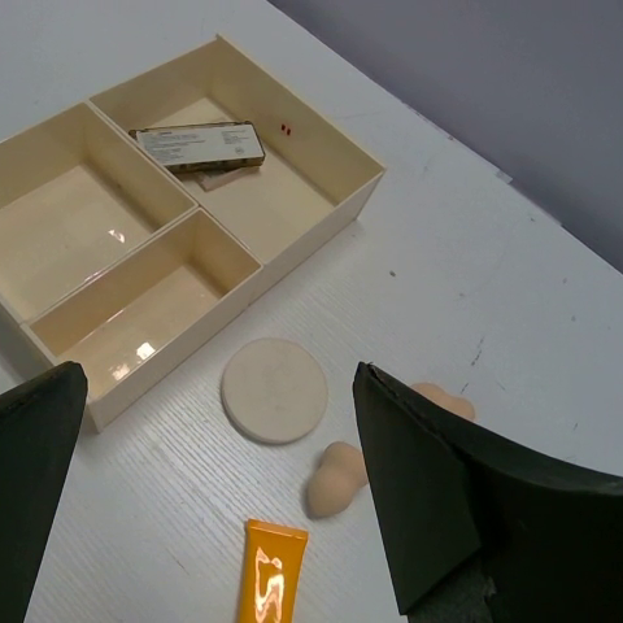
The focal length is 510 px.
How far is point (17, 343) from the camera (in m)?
0.407
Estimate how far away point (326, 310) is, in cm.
47.2
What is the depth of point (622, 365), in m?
0.501
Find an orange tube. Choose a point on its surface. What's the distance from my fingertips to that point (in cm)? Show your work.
Where the fingertips would meet: at (218, 375), depth ≈ 14.9 cm
Orange tube: at (275, 548), depth ≈ 36.3 cm
Ahead = object depth − fingertip depth = 36.3 − 14.9 = 21.4 cm
Right of the fingertips ≈ 3.2 cm
Down from the fingertips ≈ 14.8 cm
Distance = √(ahead² + right² + down²) = √(21.4² + 3.2² + 14.8²) = 26.2 cm
